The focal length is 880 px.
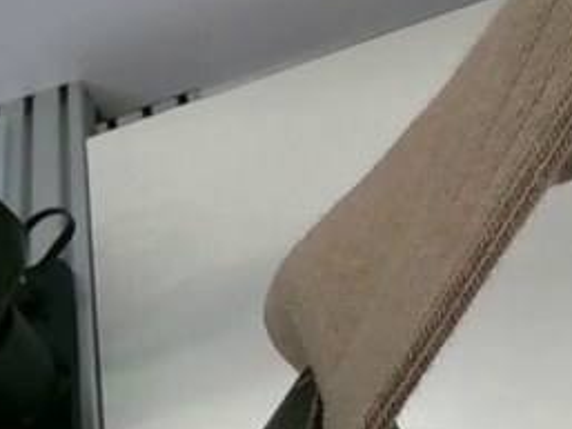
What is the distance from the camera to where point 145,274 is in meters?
0.553

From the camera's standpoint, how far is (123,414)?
48.2 cm

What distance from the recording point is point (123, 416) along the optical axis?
48.2 cm

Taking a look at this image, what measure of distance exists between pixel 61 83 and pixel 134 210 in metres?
0.179

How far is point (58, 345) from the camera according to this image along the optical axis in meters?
0.516

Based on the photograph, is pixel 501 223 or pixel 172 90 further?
pixel 172 90

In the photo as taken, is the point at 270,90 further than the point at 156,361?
Yes

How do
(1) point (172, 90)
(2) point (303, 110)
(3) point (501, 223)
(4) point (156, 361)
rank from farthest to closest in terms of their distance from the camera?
(1) point (172, 90) > (2) point (303, 110) > (4) point (156, 361) > (3) point (501, 223)

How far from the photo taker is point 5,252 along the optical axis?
1.421ft

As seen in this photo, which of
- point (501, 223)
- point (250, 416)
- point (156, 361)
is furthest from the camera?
point (156, 361)

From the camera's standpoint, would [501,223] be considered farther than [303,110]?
No

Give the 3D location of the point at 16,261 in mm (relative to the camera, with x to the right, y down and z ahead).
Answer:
(-132, 24, 440)

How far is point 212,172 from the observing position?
23.81 inches

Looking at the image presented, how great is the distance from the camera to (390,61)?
63.5cm

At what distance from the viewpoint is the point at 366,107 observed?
0.607m

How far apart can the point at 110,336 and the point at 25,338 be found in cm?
6.8

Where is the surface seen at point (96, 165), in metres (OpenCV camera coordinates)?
(-0.135, -0.034, 0.645)

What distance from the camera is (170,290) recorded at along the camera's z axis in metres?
0.538

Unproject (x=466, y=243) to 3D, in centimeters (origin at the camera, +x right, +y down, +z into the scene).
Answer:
(2.1, 0.3, 9.9)

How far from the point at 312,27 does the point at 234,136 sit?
155mm

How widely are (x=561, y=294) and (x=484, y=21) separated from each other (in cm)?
26.1

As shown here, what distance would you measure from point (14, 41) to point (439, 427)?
0.459 meters

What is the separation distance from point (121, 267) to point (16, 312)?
112mm
